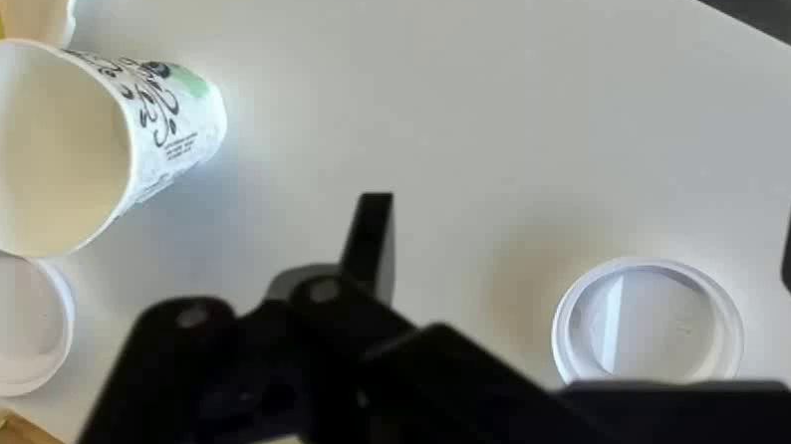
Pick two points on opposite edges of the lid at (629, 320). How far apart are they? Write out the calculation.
Actual span ≈ 9.6 cm
Edge pixels: (552, 320), (741, 320)
Apparent span = 741 - 552 = 189 px
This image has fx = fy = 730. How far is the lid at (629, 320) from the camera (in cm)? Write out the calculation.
Distance = focal length × actual span / apparent span = 730 × 9.6 / 189 = 37.1 cm
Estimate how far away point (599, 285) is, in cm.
38.5
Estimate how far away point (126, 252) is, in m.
0.420
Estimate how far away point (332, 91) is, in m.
0.390
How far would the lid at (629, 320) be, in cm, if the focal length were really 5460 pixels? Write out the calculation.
Distance = focal length × actual span / apparent span = 5460 × 9.6 / 189 = 277.3 cm
